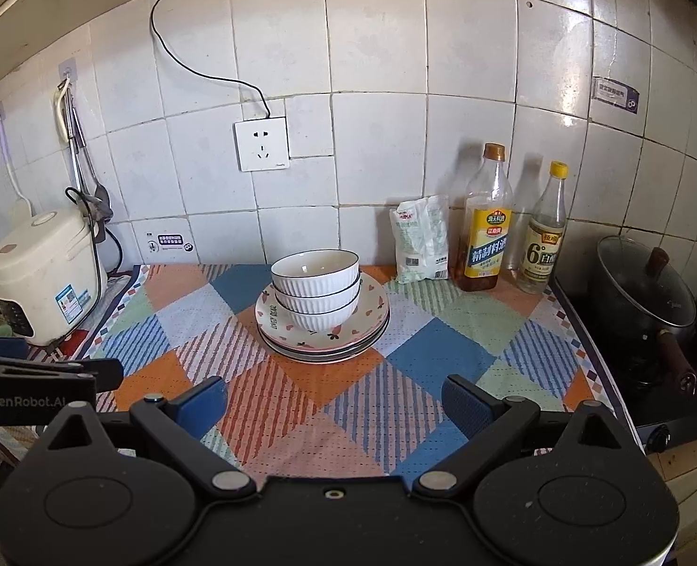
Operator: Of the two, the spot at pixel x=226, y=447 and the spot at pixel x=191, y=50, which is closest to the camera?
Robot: The spot at pixel x=226, y=447.
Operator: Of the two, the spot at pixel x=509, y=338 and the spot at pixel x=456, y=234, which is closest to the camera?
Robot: The spot at pixel x=509, y=338.
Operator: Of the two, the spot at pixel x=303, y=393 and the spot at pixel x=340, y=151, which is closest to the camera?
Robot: The spot at pixel x=303, y=393.
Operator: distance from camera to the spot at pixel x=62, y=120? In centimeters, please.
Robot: 46.0 centimeters.
